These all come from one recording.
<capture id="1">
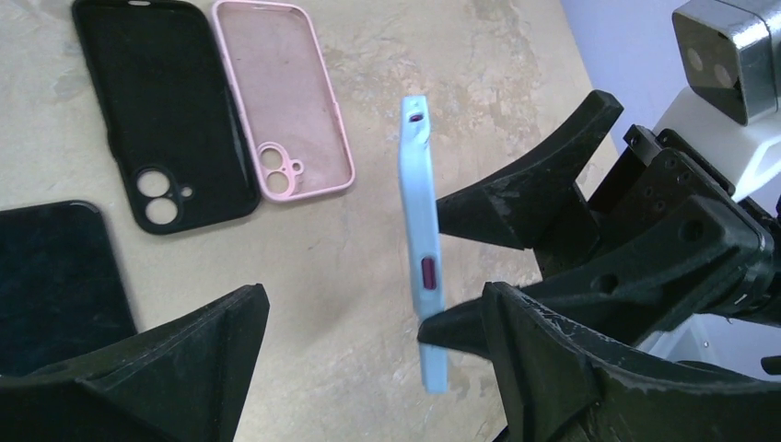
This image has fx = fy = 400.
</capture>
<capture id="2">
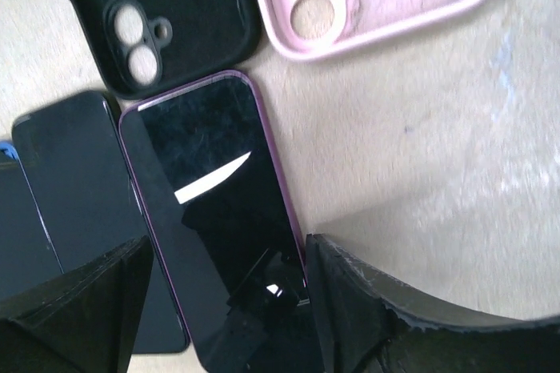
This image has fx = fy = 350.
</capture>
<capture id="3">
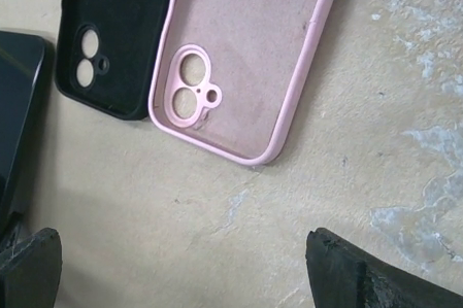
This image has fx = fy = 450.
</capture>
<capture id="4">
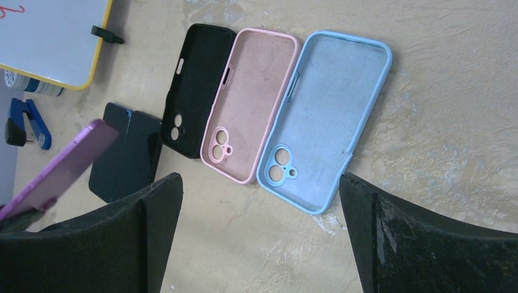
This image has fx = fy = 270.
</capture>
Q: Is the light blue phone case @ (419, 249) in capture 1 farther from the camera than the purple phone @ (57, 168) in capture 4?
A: No.
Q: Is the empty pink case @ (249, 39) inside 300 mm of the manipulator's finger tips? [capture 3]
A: Yes.
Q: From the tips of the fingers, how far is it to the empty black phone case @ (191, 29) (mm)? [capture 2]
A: ~90 mm.
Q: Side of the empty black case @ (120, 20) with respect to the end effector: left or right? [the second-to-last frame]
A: Left.
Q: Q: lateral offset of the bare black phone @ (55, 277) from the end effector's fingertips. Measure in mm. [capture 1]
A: Left 173 mm.
